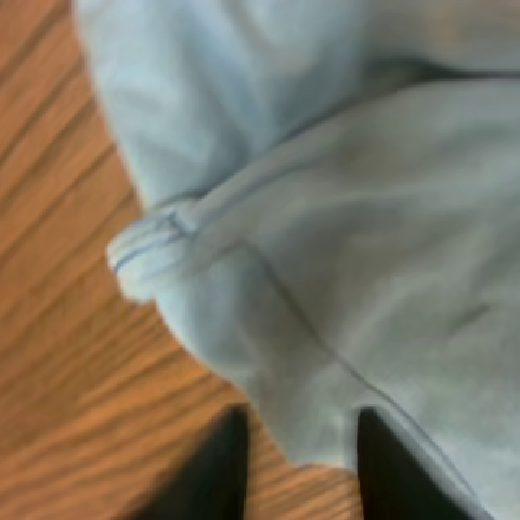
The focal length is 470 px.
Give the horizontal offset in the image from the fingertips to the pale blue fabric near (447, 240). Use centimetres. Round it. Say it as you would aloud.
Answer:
right three centimetres
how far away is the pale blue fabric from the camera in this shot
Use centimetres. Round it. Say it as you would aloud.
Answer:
ten centimetres
